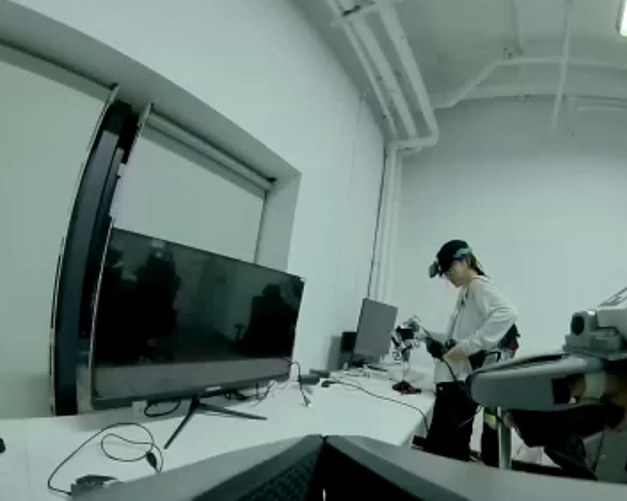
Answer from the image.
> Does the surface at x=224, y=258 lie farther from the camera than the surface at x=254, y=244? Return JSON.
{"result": false}
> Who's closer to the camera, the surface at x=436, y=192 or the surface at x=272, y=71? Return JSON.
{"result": "surface at x=272, y=71"}
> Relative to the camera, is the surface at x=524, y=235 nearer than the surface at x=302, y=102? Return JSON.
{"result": false}
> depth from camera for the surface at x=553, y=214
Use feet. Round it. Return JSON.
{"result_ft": 6}
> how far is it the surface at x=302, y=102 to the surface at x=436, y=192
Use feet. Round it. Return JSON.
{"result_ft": 5}
